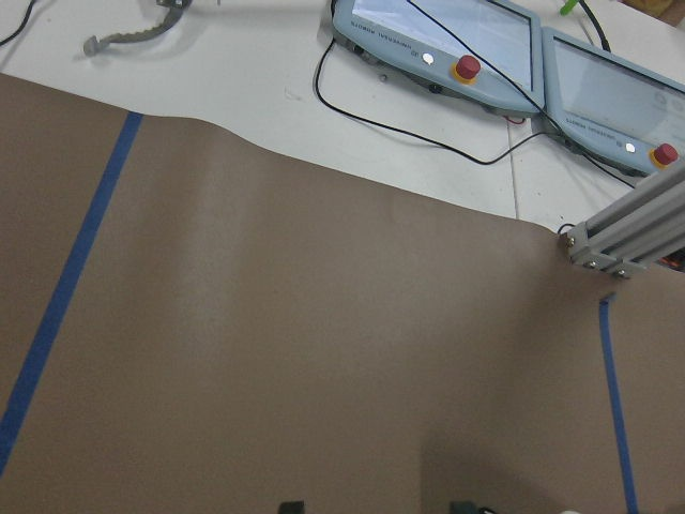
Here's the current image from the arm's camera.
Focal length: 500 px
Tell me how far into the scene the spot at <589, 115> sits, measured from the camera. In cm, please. 69 centimetres
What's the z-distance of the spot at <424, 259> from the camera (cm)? 38 centimetres
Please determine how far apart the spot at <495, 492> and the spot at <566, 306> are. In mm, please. 169 millimetres
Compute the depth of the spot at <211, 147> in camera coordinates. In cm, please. 36 centimetres
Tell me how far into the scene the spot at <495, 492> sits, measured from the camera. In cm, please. 32 centimetres
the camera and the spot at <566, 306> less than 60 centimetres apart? yes
